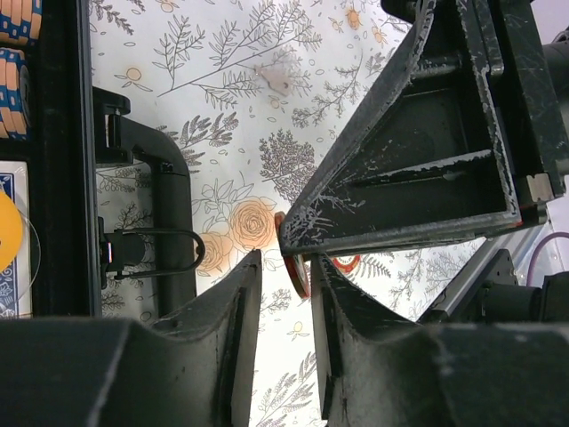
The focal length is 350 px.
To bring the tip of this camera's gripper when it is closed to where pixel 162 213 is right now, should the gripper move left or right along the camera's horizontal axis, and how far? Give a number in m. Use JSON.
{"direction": "left", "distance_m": 0.072}

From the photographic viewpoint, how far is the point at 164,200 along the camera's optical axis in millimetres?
202

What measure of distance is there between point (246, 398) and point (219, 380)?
0.141 feet

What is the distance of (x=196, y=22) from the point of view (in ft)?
0.80

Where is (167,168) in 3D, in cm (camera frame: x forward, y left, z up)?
(20.3, 7.1, 2.7)

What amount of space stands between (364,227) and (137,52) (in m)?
0.19

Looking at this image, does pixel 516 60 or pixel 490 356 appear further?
pixel 516 60

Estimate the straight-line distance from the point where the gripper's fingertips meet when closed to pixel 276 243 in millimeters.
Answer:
123

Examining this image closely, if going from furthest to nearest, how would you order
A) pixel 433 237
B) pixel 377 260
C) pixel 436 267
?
pixel 436 267, pixel 377 260, pixel 433 237

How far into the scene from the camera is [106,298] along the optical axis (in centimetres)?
19.9

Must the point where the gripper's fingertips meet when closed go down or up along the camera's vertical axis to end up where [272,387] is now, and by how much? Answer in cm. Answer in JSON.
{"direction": "down", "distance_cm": 11.1}

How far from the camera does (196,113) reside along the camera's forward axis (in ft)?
0.79

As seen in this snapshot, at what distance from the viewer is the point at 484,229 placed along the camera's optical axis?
0.382 ft

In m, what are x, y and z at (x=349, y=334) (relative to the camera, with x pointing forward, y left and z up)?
(0.064, -0.011, -0.022)

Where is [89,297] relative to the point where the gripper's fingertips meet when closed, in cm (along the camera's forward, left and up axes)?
(0.2, 8.6, -1.7)

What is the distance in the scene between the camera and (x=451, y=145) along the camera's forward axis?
13.1cm

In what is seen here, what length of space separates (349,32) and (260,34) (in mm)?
111

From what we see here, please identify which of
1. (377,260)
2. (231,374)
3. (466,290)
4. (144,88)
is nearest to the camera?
(231,374)

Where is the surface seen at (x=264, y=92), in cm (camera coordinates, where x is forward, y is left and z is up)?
(27.6, 2.0, 9.6)

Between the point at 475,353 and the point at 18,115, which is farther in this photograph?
the point at 18,115

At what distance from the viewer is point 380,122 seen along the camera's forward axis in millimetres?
133

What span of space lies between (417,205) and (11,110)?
0.17 meters

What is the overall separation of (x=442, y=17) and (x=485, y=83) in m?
0.04

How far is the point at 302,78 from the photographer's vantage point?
0.989ft

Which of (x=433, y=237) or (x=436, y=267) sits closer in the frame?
(x=433, y=237)

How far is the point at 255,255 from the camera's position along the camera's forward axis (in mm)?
140

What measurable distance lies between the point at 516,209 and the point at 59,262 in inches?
7.12
